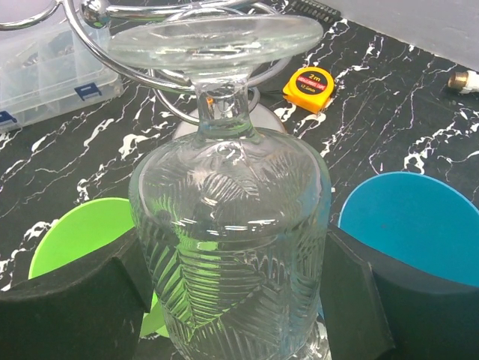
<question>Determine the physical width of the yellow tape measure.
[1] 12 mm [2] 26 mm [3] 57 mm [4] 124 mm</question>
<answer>3</answer>
